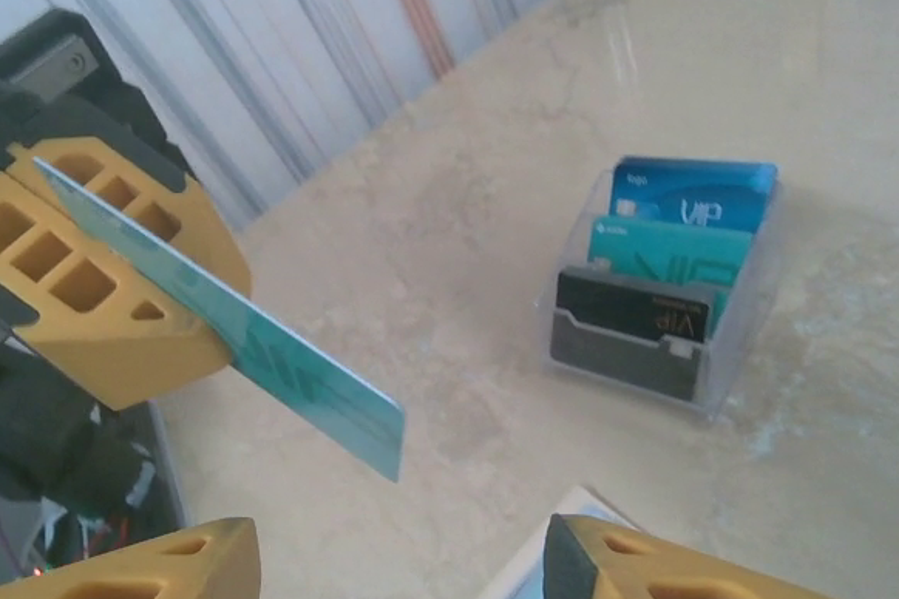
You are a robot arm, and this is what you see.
Which way, right or left in the camera's view, would the blue card located at (334, 399) move if kicked on the side turned away from the black card located at (654, 312)?
=> Right.
If this photo were flipped top-to-bottom, would the black card located at (654, 312) be to the right or left of the blue card located at (334, 399)?
=> Right.
